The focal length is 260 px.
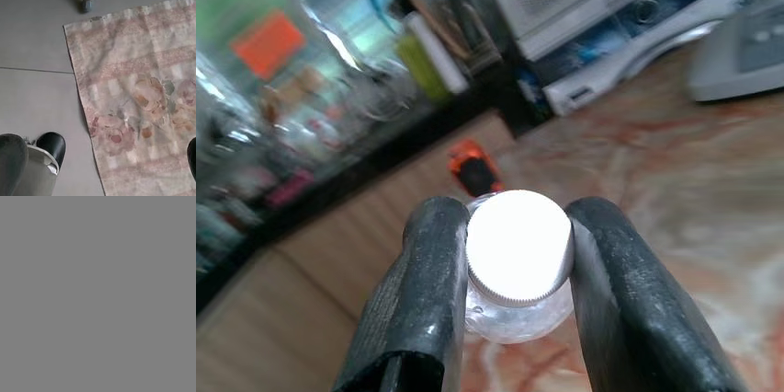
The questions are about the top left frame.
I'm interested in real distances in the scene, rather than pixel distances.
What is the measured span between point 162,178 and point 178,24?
0.374m

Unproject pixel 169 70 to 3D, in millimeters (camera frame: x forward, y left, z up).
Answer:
(648, -171, 67)

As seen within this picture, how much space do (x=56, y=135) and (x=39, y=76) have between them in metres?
0.147

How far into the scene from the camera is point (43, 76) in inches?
24.70

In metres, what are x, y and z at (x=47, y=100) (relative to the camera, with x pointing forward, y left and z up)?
(0.624, 0.121, -0.005)

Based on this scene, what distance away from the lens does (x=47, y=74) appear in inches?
24.74

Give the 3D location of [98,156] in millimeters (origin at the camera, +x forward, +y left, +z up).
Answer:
(623, 0, -141)

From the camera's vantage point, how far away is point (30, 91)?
24.53 inches

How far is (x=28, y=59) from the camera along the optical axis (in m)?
0.628

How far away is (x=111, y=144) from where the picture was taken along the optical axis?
626 mm

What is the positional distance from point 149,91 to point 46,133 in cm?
26.6

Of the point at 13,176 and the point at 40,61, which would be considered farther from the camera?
the point at 40,61

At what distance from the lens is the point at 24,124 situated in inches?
24.29

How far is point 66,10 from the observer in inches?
25.20

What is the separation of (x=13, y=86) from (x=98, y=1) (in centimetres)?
28.9

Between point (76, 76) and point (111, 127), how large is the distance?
0.148 meters

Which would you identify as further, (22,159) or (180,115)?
(180,115)

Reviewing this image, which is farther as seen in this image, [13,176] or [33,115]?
[33,115]

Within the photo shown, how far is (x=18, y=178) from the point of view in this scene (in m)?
0.095

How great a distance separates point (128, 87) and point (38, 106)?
22.1 centimetres

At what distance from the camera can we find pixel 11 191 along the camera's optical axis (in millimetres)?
89
